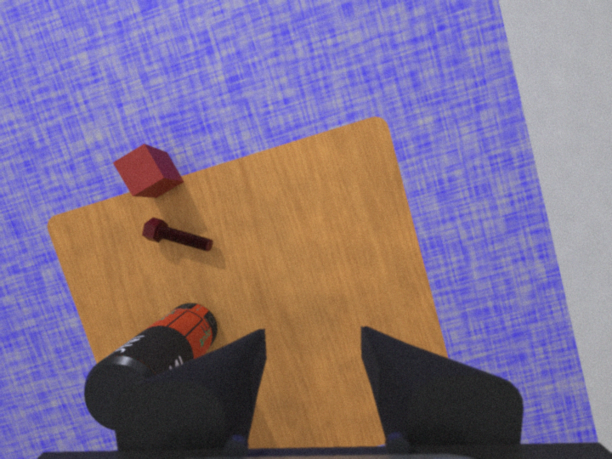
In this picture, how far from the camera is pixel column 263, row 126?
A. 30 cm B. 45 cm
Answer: A.
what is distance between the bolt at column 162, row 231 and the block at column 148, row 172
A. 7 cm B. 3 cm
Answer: A.
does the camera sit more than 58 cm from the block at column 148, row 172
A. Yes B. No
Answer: B.
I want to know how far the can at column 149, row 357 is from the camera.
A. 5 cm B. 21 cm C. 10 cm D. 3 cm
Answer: B.
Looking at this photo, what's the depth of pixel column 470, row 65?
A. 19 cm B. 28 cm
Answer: B.
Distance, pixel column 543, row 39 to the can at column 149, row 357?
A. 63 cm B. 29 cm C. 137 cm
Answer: C.
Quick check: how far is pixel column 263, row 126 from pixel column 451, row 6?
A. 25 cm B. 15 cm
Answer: A.
